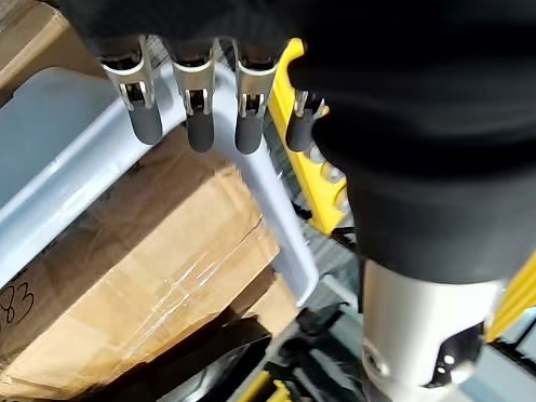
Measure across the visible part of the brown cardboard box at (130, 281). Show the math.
Physical size ≈ 21.2 cm
Opposite edges: (9, 394), (241, 179)
Apparent size = √((241 − 9)² + (394 − 179)²) = 316 px
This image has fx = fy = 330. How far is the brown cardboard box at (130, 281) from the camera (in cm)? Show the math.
Distance from the camera = focal length × physical size ÷ apparent size = 330 × 21.2 ÷ 316 = 22.1 cm
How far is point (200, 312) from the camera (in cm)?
29.8
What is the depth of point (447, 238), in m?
0.07
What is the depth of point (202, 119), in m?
0.13
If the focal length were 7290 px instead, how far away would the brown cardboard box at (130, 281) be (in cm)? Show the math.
Distance from the camera = focal length × physical size ÷ apparent size = 7290 × 21.2 ÷ 316 = 489.1 cm
